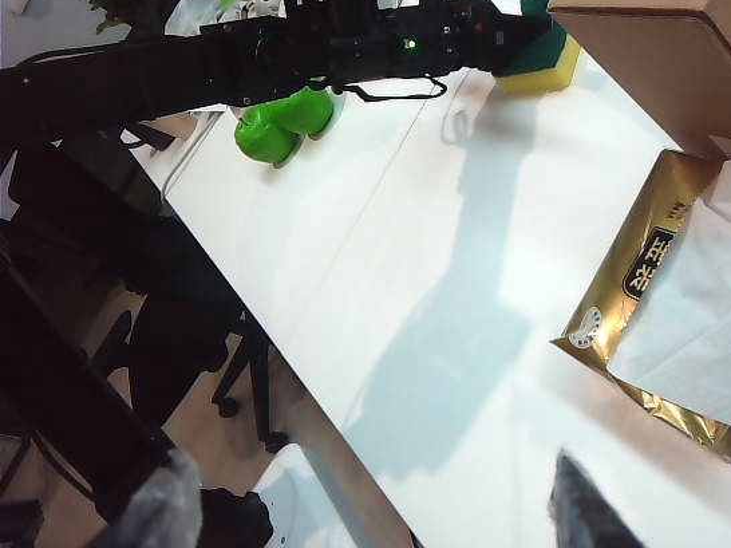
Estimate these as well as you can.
Prompt: how far in front of the tool tip is the brown cardboard box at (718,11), along the approach
Reply in plain English.
Response: Roughly 17.1 centimeters ahead of the tips.

Prompt: how far in front of the tool tip is the tissue pack at (679,176), along the approach
Reply in plain English.
Response: Roughly 24.0 centimeters ahead of the tips.

Prompt: For the fingers to point straight at the brown cardboard box, how much horizontal and vertical travel is needed? Reply in plain English.
Response: Move 10.8 centimeters right and 3.1 centimeters up to align with the brown cardboard box.

Prompt: For the tissue pack at (679,176), what's the left/right correction for the gripper? Reply in plain English.
Response: Roughly 13.7 centimeters right for the tissue pack at (679,176).

